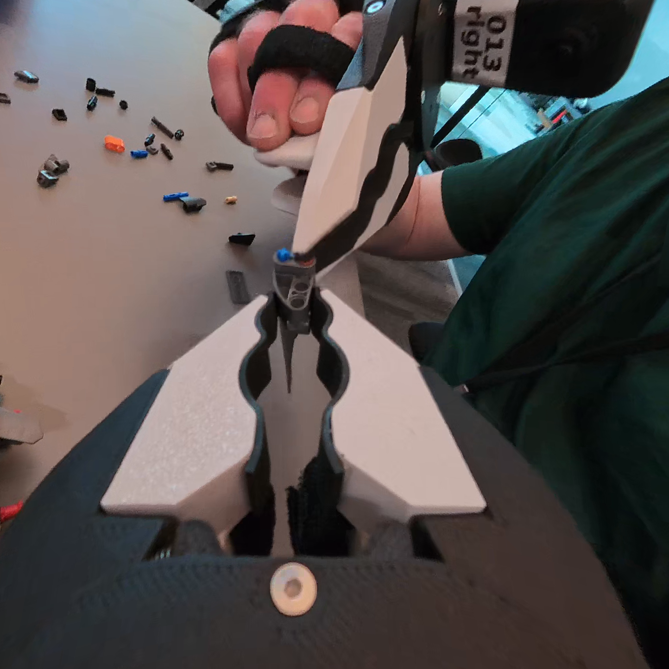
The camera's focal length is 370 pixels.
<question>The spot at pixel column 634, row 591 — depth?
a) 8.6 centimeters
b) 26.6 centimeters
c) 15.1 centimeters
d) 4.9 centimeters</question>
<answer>b</answer>
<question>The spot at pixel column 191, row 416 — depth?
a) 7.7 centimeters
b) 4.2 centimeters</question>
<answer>a</answer>
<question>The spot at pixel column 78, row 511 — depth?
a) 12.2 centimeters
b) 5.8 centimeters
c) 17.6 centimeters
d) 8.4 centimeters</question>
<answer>b</answer>
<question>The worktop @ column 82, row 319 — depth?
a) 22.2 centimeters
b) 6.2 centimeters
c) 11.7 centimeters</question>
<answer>a</answer>
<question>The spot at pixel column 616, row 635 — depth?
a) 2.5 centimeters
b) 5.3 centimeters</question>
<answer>b</answer>
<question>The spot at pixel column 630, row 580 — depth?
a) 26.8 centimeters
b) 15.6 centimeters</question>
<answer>a</answer>
